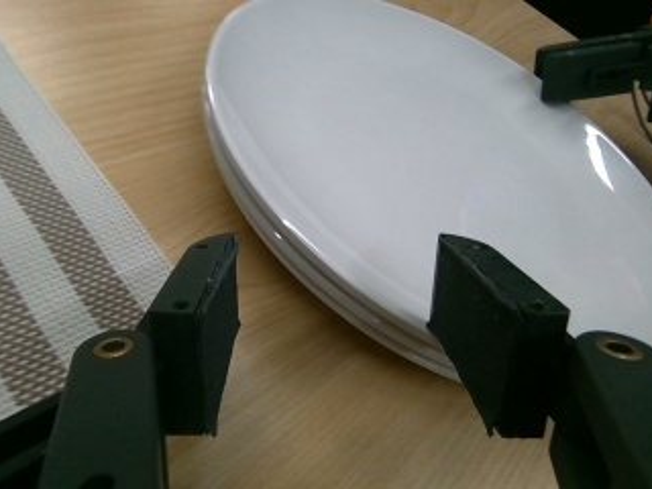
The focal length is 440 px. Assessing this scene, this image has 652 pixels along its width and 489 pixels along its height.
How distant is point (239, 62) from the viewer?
154mm

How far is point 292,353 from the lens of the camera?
0.12 meters

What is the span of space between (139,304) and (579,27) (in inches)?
22.69

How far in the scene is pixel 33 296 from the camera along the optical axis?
104 mm

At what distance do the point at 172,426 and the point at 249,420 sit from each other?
4.0 centimetres

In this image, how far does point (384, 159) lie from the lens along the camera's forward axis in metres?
0.18

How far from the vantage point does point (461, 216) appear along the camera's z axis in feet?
0.57

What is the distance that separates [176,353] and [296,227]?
5.2 cm

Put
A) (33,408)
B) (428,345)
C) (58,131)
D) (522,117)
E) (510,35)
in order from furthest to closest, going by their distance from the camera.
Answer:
1. (510,35)
2. (522,117)
3. (58,131)
4. (428,345)
5. (33,408)

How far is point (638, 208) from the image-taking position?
0.657ft

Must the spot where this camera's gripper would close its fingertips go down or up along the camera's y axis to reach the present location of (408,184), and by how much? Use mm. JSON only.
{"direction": "up", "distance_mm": 30}

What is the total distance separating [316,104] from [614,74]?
0.15m

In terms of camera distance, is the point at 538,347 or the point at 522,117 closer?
the point at 538,347

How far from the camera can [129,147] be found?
0.475 feet

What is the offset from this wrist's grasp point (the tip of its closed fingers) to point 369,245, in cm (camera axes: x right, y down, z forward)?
(1.1, -0.6, 2.7)

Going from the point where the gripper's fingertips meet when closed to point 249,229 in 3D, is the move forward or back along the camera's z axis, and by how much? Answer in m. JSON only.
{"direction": "forward", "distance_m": 0.030}

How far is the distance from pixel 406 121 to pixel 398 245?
2.85 inches

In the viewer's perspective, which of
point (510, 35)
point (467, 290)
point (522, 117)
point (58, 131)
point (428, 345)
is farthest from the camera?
point (510, 35)

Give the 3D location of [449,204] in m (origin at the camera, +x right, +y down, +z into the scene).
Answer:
(0.048, -0.016, 0.176)

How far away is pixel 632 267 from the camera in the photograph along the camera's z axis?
0.18 metres

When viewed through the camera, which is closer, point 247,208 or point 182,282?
point 182,282

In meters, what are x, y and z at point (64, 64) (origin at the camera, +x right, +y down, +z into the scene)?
(-0.098, -0.068, 0.157)

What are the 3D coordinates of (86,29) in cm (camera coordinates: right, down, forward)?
(-9.9, -8.9, 17.4)

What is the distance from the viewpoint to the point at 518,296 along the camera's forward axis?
7.1 cm

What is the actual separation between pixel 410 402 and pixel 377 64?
0.493ft

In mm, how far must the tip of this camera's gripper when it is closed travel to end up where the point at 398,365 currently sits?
41

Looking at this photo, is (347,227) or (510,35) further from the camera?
(510,35)
